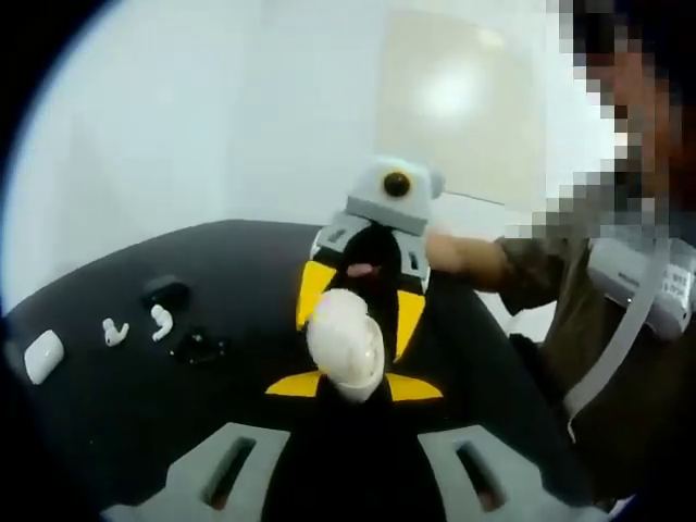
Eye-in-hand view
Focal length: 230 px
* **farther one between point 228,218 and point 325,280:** point 228,218
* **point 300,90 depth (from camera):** 0.543 m
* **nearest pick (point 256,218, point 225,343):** point 225,343
